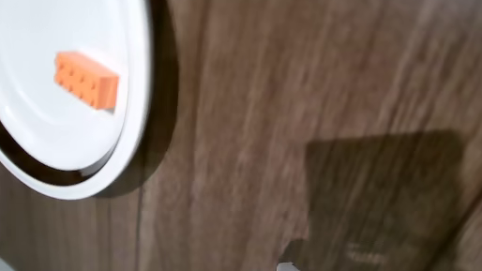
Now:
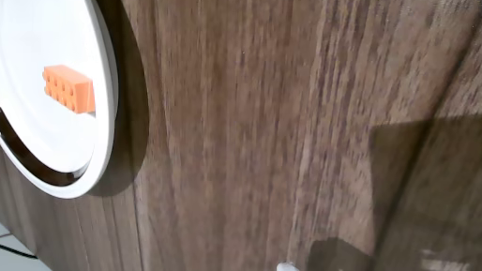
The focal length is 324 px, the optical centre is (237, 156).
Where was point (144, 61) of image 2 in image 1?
[183, 62]
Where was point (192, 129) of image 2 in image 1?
[229, 140]
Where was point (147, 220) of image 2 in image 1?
[152, 227]
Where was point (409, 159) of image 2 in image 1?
[476, 198]
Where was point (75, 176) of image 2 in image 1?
[80, 177]
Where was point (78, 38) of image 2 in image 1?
[106, 27]
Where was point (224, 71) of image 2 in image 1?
[281, 86]
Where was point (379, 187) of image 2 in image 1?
[438, 221]
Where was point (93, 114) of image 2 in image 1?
[111, 111]
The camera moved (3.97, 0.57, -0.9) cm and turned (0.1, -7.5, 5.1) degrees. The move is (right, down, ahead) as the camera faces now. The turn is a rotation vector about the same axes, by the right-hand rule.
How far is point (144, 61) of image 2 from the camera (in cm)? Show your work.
Match in image 1: (183, 62)
Lens distortion: small
Without the rotation = (183, 62) rotated by (-0.1, 7.5, -5.1) degrees = (218, 67)
Disparity in x = 218 − 144 = 74 px
Pixels from centre = 218 − 237 = -19 px
Depth = (focal length × move right − pixels from centre × move ahead) / disparity = (324 × 3.97 − (-19) × (-0.9)) / 74 = (1286.28 − 17.1) / 74 = 1269.18 / 74 = 17.2 cm
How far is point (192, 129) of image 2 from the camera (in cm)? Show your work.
Match in image 1: (229, 140)
Lens distortion: small
Without the rotation = (229, 140) rotated by (-0.1, 7.5, -5.1) degrees = (270, 139)
Disparity in x = 270 − 192 = 78 px
Pixels from centre = 270 − 237 = 33 px
Depth = (focal length × move right − pixels from centre × move ahead) / disparity = (324 × 3.97 − 33 × (-0.9)) / 78 = (1286.28 − (-29.7)) / 78 = 1315.98 / 78 = 16.9 cm
